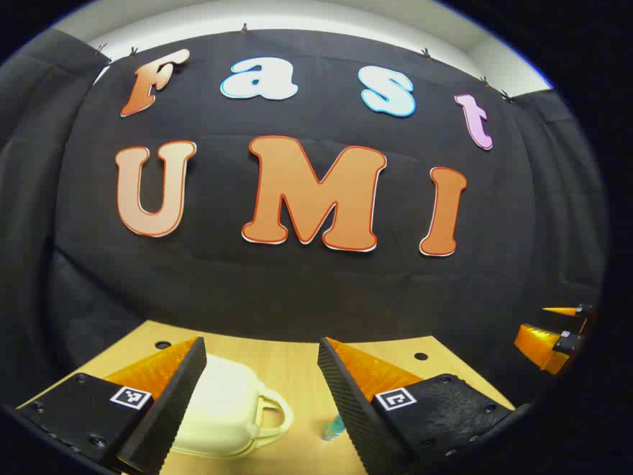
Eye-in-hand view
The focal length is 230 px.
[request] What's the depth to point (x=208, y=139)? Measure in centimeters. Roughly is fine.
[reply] 55 cm.
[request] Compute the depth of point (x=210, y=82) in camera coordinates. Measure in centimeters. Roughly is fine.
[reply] 52 cm.
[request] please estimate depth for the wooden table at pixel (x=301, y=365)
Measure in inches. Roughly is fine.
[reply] 26 in.
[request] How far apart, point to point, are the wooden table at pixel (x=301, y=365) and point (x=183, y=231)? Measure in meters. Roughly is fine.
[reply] 0.62 m.
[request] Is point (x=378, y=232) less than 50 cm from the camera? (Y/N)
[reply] N.
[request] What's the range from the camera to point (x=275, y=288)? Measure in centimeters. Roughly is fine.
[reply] 66 cm.
